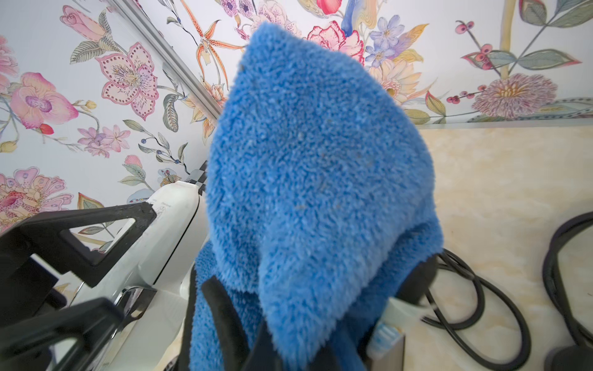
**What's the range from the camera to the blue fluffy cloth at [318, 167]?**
Approximately 5.9 centimetres.

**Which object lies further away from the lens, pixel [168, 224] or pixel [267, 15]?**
Pixel [267, 15].

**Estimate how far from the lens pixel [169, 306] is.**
Approximately 21.7 centimetres.

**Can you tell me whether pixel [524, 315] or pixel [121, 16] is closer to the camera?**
Pixel [524, 315].

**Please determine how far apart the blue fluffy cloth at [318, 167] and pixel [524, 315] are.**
Approximately 32.9 centimetres.

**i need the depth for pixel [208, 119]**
Approximately 72.3 centimetres.

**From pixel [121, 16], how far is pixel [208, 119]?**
Approximately 30.9 centimetres.

